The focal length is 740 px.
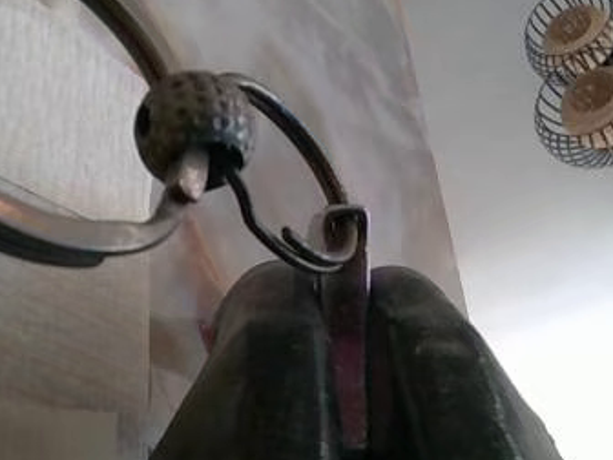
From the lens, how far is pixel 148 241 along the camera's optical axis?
78mm

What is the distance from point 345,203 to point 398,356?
0.032 m

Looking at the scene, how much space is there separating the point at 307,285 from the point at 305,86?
0.152 meters

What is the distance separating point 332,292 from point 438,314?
17 millimetres

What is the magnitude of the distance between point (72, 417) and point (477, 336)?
63 millimetres

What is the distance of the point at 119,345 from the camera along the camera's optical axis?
12.1 centimetres

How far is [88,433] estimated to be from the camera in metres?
0.107

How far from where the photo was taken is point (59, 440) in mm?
102

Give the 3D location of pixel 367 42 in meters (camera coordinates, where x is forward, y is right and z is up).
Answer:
(0.307, 0.024, 0.077)

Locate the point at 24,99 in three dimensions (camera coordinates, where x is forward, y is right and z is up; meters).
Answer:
(0.119, -0.047, 0.022)

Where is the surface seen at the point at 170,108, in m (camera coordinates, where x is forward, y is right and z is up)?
(0.081, -0.015, 0.014)

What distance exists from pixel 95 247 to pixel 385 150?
0.728 ft

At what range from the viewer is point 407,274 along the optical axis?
3.60 inches

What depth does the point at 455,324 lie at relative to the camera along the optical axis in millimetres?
76

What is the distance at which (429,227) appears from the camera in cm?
30.8

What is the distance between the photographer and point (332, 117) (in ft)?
0.817

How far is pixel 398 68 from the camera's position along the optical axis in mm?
342
